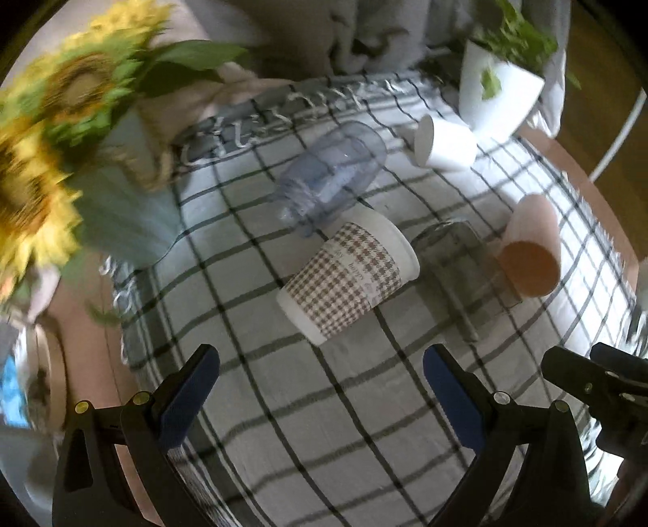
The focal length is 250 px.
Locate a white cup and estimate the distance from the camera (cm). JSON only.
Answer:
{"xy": [445, 142], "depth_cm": 22.4}

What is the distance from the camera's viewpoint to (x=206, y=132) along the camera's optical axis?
27.4 cm

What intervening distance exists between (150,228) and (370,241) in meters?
0.211

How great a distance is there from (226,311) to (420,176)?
262 millimetres

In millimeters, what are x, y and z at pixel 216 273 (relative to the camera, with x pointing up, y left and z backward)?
(1, 104, -233)

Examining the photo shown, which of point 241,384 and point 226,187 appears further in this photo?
point 226,187

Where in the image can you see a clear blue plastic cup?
[332, 174]

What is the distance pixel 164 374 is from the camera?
19.4 cm

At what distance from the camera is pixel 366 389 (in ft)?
0.607

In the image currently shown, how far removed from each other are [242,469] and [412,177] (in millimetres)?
351

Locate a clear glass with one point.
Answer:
(465, 267)

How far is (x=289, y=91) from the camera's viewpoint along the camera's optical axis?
0.957 ft

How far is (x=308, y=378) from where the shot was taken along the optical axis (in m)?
0.191

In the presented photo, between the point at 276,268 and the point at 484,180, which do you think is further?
the point at 484,180

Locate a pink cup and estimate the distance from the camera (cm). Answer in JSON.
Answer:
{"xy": [531, 251], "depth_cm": 16.9}

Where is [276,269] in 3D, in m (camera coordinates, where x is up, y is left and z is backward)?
(0.005, 0.042, -0.231)

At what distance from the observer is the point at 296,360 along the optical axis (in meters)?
0.197

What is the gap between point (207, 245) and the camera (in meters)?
0.247

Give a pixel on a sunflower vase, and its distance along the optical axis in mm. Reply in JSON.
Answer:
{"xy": [118, 202], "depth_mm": 147}

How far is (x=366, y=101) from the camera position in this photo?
0.328 meters

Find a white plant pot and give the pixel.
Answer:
(498, 97)

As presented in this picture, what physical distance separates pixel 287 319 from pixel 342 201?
120mm
